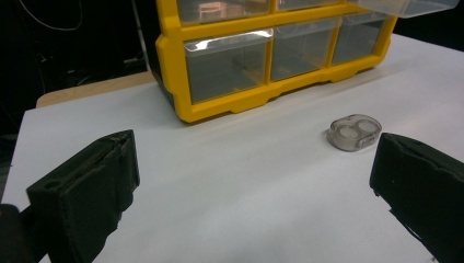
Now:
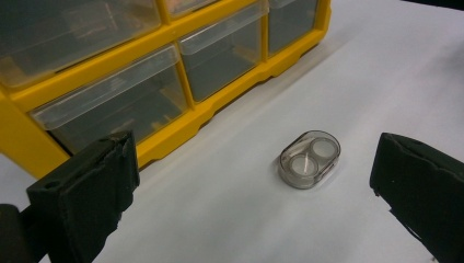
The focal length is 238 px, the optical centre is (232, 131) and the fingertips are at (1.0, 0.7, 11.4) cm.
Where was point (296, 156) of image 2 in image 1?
[344, 126]
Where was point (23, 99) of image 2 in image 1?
[185, 31]
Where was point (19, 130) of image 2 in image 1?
[176, 50]
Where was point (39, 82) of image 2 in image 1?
[194, 26]
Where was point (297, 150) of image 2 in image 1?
[345, 123]
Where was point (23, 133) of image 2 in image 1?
[176, 52]
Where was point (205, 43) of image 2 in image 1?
[292, 33]
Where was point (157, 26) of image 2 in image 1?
[265, 13]
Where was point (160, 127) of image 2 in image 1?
[238, 90]
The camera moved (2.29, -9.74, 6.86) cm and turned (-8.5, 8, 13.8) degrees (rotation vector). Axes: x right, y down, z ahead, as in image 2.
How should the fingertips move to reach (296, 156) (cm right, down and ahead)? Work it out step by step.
Match in image 1: (344, 126)
Lens distortion: small
With the camera's turn undone = (344, 126) rotated by (8.5, -8, -13.8) degrees = (299, 70)
Disparity in y = 70 - 156 = -86 px
Pixels from centre = 70 - 131 = -61 px
Depth = (focal length × move down - pixels from centre × move ahead) / disparity = (238 × (-9.74) - (-61) × 6.86) / (-86) = (-2318.12 - (-418.46)) / (-86) = -1899.66 / (-86) = 22.1 cm
Right of the camera = (x - centre x) × depth / focal length = (296 - 232) × 22.1 / 238 = 5.9 cm
Down from the camera = (y - centre y) × depth / focal length = (156 - 131) × 22.1 / 238 = 2.3 cm
From the fingertips = (right, down, depth) - fingertips = (5.9, 2.3, 22.1) - (1.0, 0.7, 11.4) = (4.9, 1.6, 10.7) cm
Between the fingers? no
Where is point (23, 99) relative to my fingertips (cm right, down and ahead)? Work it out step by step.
Match in image 1: (185, 31)
Lens distortion: small
With the camera's turn undone = (185, 31) rotated by (8.5, -8, -13.8) degrees = (114, 1)
Disparity in y = 1 - 99 = -98 px
Pixels from centre = 1 - 131 = -130 px
Depth = (focal length × move down - pixels from centre × move ahead) / disparity = (238 × (-9.74) - (-130) × 6.86) / (-98) = (-2318.12 - (-891.8)) / (-98) = -1426.32 / (-98) = 14.6 cm
Right of the camera = (x - centre x) × depth / focal length = (23 - 232) × 14.6 / 238 = -12.8 cm
Down from the camera = (y - centre y) × depth / focal length = (99 - 131) × 14.6 / 238 = -2.0 cm
From the fingertips = (right, down, depth) - fingertips = (-12.8, -2.0, 14.6) - (1.0, 0.7, 11.4) = (-13.8, -2.7, 3.2) cm
Between the fingers? no
